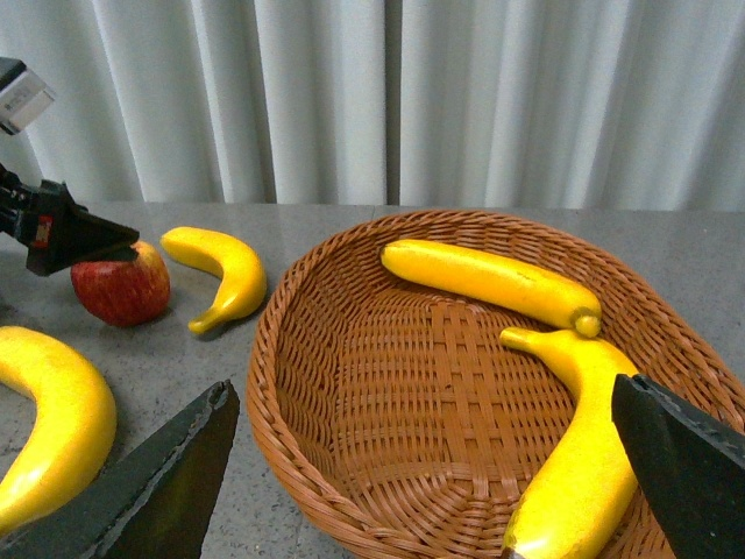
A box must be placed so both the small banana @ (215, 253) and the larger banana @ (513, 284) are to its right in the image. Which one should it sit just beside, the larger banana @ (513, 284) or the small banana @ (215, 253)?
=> the small banana
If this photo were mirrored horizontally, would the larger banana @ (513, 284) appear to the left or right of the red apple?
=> left
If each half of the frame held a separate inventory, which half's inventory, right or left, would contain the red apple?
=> left
